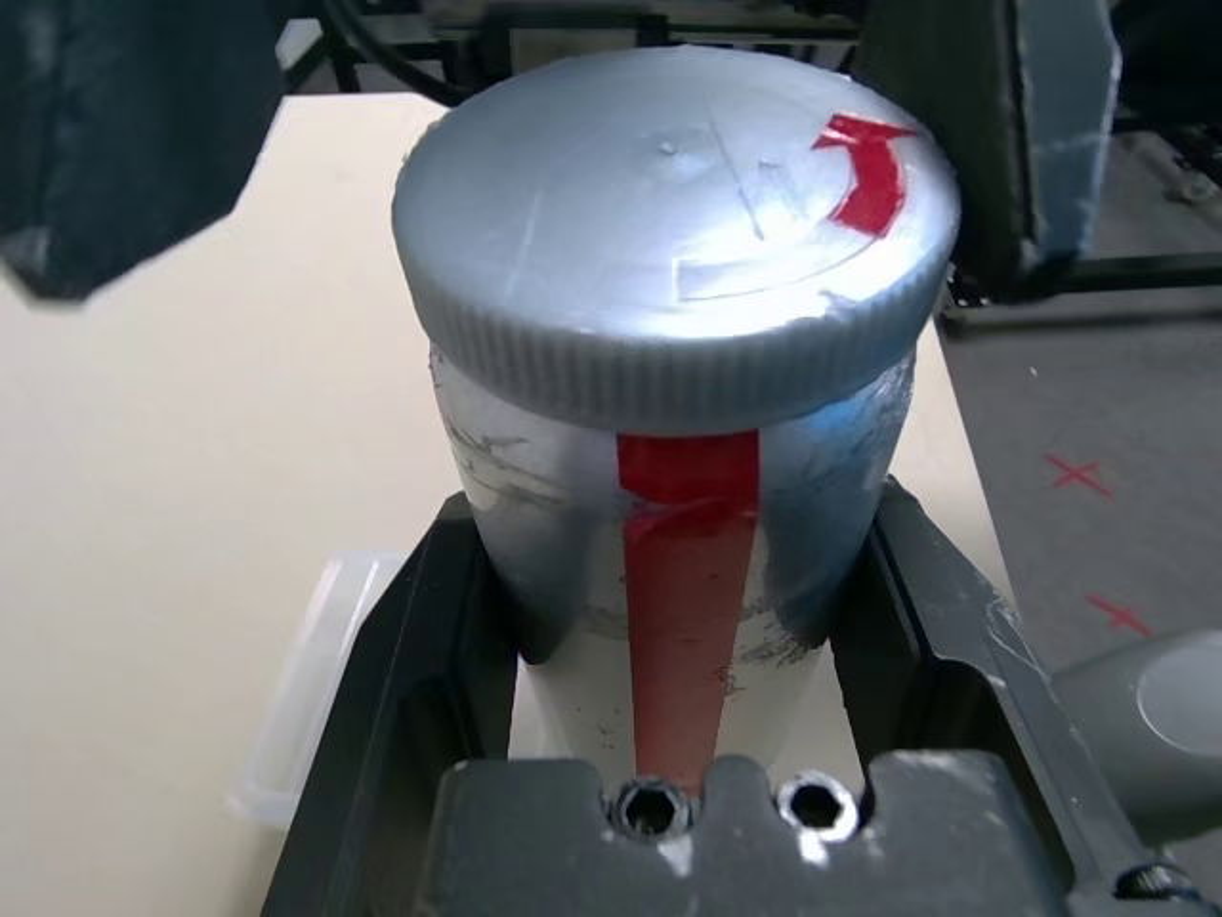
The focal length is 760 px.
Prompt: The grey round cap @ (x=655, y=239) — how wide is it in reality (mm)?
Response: 47 mm

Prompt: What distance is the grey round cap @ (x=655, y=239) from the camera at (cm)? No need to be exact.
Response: 6 cm

